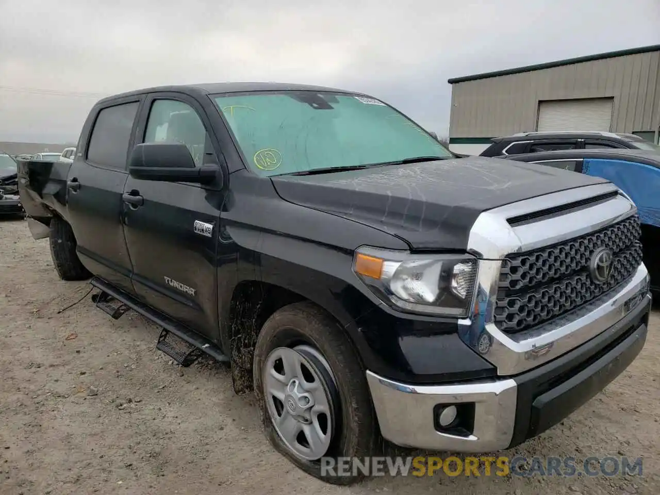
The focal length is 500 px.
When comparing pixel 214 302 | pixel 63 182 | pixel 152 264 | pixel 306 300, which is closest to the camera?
pixel 306 300

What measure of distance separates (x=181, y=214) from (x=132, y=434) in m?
1.25

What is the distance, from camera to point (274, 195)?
93.5 inches

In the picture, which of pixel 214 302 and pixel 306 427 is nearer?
pixel 306 427

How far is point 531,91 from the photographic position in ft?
65.4

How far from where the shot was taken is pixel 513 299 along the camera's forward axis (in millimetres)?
1811

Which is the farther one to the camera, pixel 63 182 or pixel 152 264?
pixel 63 182

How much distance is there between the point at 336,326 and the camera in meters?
2.03

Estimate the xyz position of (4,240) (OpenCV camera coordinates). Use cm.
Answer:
(-568, -13, 867)

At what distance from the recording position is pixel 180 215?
285 centimetres

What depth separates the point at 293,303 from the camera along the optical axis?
227 cm

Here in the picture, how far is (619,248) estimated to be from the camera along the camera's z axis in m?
2.32

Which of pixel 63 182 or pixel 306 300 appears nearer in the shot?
pixel 306 300

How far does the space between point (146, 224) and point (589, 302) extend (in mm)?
2537

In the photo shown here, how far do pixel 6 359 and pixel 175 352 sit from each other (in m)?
1.56

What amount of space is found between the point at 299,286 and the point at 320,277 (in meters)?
0.15

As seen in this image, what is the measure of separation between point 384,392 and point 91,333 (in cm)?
327

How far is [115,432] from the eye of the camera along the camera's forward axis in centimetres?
276

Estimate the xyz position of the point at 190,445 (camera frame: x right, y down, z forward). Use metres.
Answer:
(-0.74, 1.05, 2.64)

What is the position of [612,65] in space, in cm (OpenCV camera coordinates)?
(1002, -645, 1761)

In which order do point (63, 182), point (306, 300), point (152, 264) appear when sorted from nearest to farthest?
1. point (306, 300)
2. point (152, 264)
3. point (63, 182)

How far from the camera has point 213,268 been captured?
261 cm

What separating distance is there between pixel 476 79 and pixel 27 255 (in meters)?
19.6
